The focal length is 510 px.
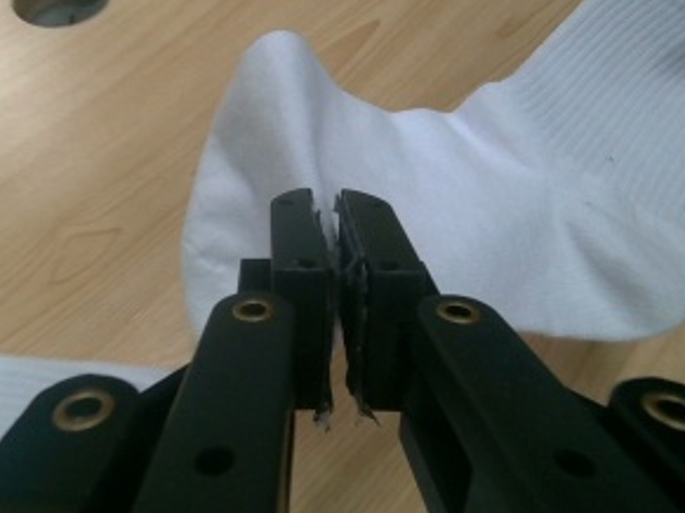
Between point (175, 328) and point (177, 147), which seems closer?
point (175, 328)

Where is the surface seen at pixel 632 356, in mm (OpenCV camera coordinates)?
(104, 36, 197)

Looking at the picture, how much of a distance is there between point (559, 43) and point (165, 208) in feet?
0.519

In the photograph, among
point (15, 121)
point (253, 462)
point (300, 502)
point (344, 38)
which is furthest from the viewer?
point (344, 38)

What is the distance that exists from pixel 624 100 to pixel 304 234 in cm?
14.4

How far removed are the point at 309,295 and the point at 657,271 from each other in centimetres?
10.1

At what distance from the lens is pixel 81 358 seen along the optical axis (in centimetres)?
16.4

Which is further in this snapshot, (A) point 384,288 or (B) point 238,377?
(A) point 384,288

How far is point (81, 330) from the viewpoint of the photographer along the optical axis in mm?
168

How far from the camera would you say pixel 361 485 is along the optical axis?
0.161m

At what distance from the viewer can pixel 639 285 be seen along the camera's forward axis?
0.134 meters

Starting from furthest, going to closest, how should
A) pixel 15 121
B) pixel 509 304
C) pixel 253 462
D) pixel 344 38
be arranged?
pixel 344 38, pixel 15 121, pixel 509 304, pixel 253 462

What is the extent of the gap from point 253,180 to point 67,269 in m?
0.086

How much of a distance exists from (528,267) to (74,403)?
111mm

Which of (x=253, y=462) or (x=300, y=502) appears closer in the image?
(x=253, y=462)

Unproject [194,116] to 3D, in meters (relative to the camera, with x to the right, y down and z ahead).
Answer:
(-0.067, -0.063, 0.221)

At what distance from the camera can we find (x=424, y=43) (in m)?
0.265

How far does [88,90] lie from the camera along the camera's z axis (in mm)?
219

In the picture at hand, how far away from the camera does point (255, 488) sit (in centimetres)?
4.9

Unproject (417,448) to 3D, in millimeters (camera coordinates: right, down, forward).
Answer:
(11, 29, 78)

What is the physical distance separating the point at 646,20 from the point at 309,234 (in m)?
0.169

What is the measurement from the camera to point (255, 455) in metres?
0.052

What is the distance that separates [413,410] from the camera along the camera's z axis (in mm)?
81
